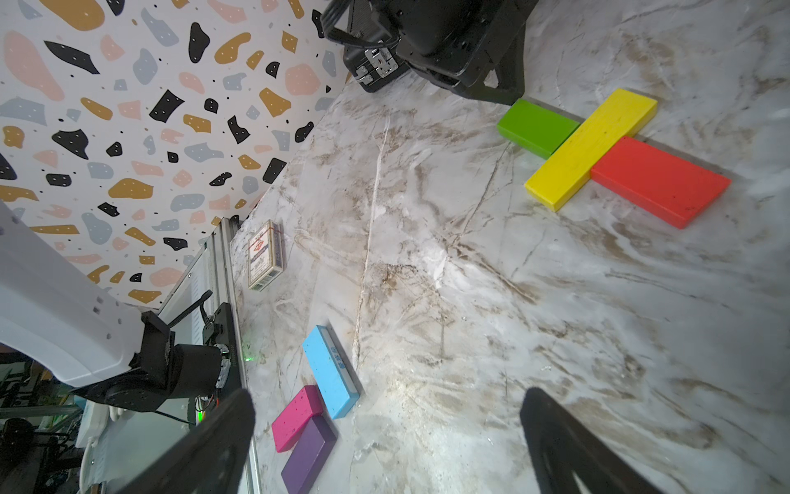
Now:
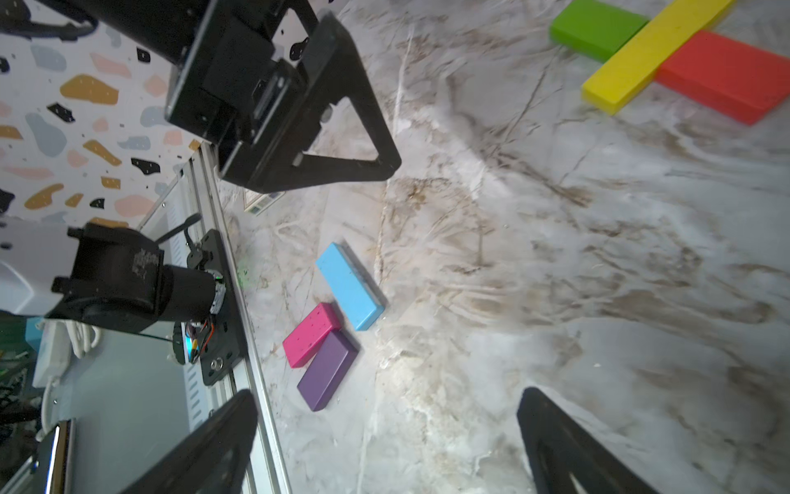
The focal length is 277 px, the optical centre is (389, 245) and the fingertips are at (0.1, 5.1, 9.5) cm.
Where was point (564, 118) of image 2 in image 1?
[514, 212]
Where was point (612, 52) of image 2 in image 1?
[551, 152]
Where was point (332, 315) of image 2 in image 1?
[314, 400]
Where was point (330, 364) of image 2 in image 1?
[310, 453]
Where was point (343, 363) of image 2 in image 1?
[322, 451]
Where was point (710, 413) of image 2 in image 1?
out of view
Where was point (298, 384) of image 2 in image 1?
[282, 471]
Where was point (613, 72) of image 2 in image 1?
[552, 172]
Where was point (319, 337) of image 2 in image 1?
[301, 423]
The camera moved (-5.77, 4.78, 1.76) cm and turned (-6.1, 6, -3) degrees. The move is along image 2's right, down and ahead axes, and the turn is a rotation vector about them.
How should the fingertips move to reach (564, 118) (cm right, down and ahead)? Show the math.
In image 1: (514, 212)
Lens distortion: small
With the camera's turn undone = (514, 212) rotated by (6.1, -6, 3) degrees = (485, 189)
Shift in x = 485 - 564 = -79 px
Pixels from centre = 485 - 389 = 96 px
Depth = (focal length * move right - pixels from centre * move ahead) / shift = (277 * (-5.77) - 96 * 1.76) / (-79) = (-1598.29 - 168.96) / (-79) = -1767.25 / (-79) = 22.4 cm
Right of the camera ~ 14.2 cm
Down from the camera ~ -9.5 cm
Offset = (right, down, depth) - fingertips = (14.2, -9.5, 22.4) - (0.1, 5.1, 9.5) = (14.1, -14.6, 12.9) cm
Between the fingers? no
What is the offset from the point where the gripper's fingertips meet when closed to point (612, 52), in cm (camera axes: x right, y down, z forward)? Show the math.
In image 1: (551, 152)
Lens distortion: small
With the camera's turn undone = (551, 152) rotated by (6.1, -6, 3) degrees = (525, 132)
Shift in x = 525 - 612 = -87 px
Pixels from centre = 525 - 389 = 136 px
Depth = (focal length * move right - pixels from centre * move ahead) / shift = (277 * (-5.77) - 136 * 1.76) / (-87) = (-1598.29 - 239.36) / (-87) = -1837.65 / (-87) = 21.1 cm
Right of the camera ~ 17.1 cm
Down from the camera ~ -13.7 cm
Offset = (right, down, depth) - fingertips = (17.1, -13.7, 21.1) - (0.1, 5.1, 9.5) = (17.0, -18.8, 11.6) cm
Between the fingers? no
